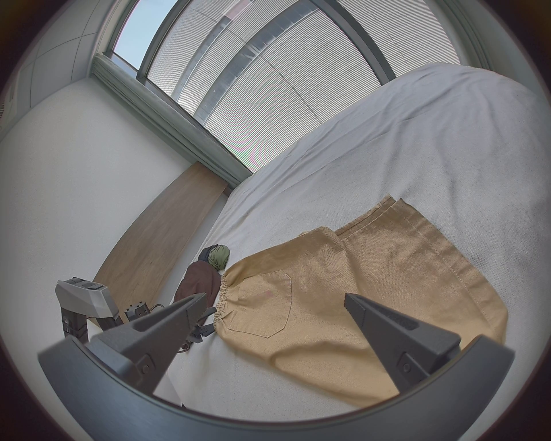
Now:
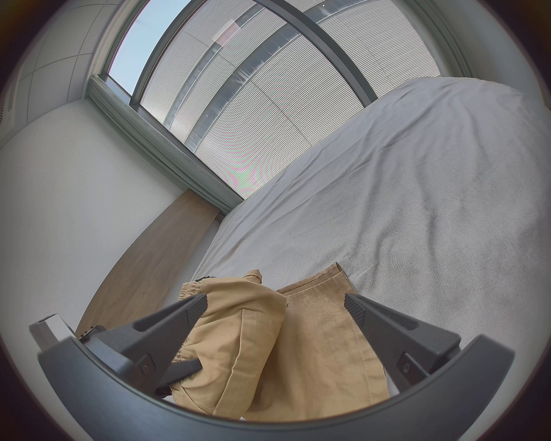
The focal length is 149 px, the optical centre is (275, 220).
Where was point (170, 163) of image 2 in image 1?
[179, 135]
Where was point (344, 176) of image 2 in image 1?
[362, 145]
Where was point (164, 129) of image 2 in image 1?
[172, 101]
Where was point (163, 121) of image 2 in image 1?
[170, 94]
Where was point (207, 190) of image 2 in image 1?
[216, 163]
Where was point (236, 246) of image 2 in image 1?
[246, 215]
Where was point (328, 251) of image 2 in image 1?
[347, 212]
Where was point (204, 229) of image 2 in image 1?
[212, 202]
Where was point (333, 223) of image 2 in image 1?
[352, 186]
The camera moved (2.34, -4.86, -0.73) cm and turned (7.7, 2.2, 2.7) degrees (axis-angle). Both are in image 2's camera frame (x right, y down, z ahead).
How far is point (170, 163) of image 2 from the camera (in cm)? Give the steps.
Match in image 1: (179, 135)
Lens distortion: too large to triangulate
Depth ≈ 114.5 cm
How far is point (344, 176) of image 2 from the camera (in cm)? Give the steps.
Match in image 1: (362, 145)
Lens distortion: too large to triangulate
Depth ≈ 41.8 cm
